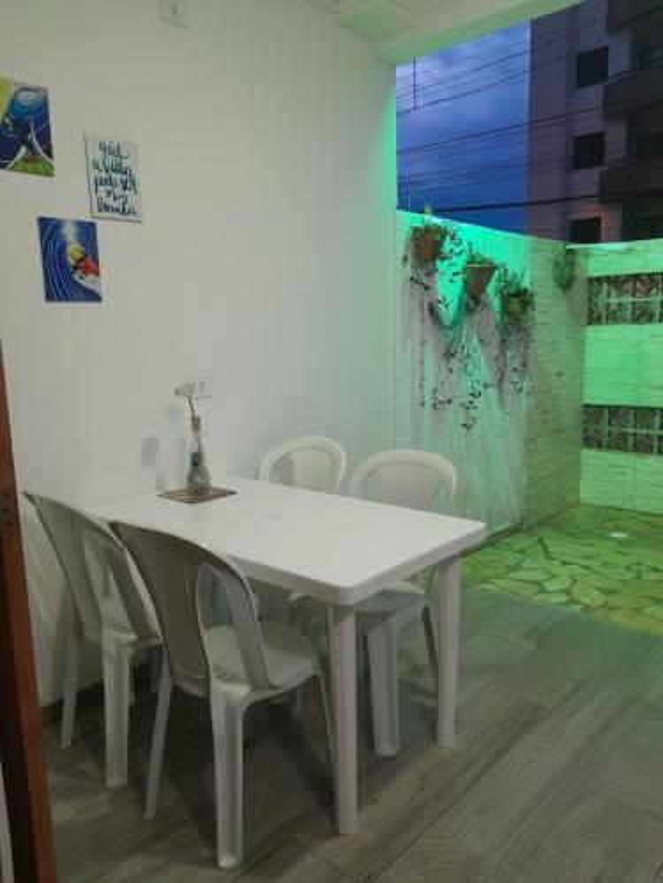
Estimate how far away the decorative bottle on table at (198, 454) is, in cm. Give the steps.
Edge pixels: (198, 415), (198, 494)
True size ≈ 29.1 cm
Size in pixels = 494 − 415 = 79 px
Focal length ≈ 660 px
Distance = focal length × true size ÷ size in pixels = 660 × 29.1 ÷ 79 = 243.1 cm
